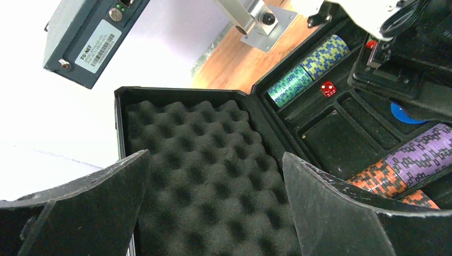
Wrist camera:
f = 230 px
Compared with the fingertips, the red die at pixel <328, 89> sits off to the side by 0.165 m right.
From where the picture was taken, the red die at pixel <328, 89> is about 0.356 m away.
